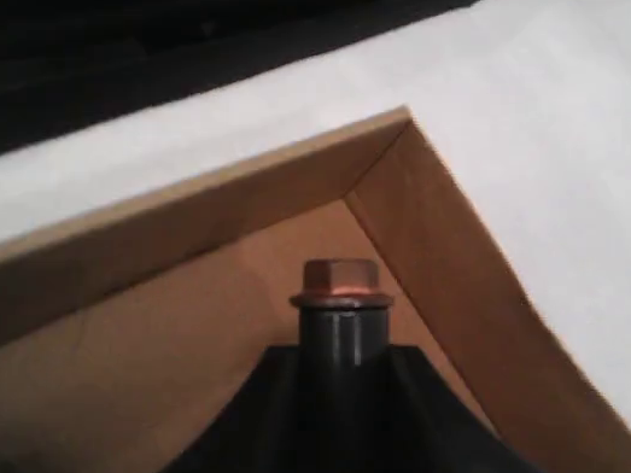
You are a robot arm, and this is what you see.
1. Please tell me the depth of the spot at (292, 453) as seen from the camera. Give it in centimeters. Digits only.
10.3
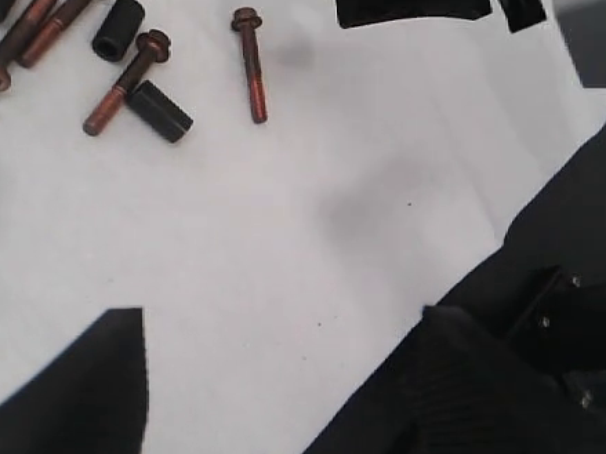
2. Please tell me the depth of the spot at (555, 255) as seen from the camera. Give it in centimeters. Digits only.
61.4
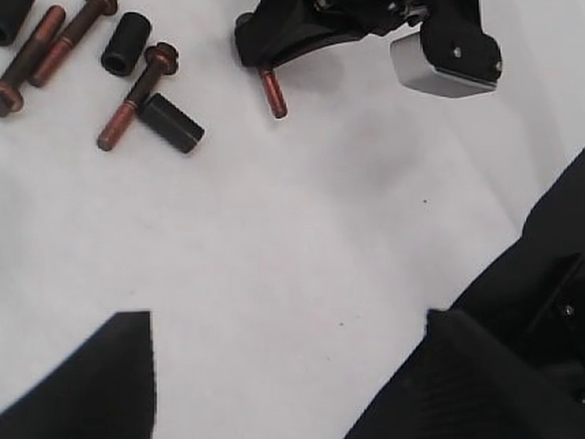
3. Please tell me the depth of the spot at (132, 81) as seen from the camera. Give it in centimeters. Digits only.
37.1
